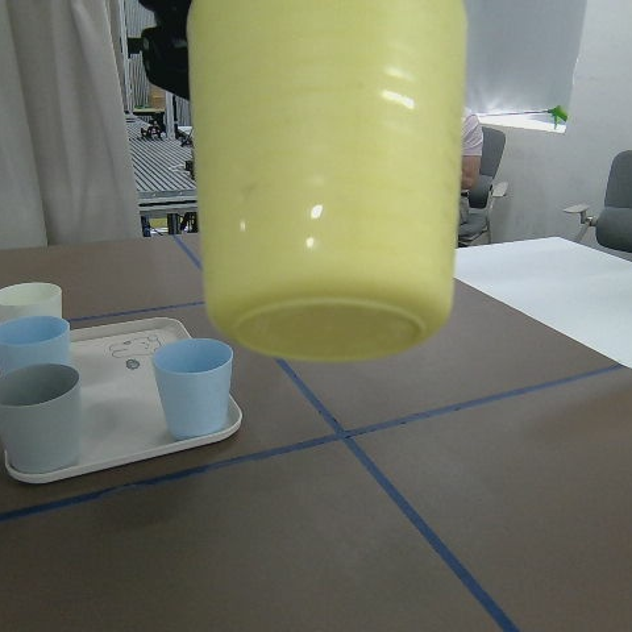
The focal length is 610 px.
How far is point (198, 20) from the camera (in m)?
0.165
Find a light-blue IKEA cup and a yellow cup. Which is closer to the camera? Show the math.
Light-blue IKEA cup: pixel (25, 341), depth ≈ 65.3 cm
Yellow cup: pixel (327, 102), depth ≈ 14.7 cm
Comparison: 14.7 < 65.3
Closer: yellow cup
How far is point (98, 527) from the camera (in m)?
0.490
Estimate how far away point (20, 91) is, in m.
1.594
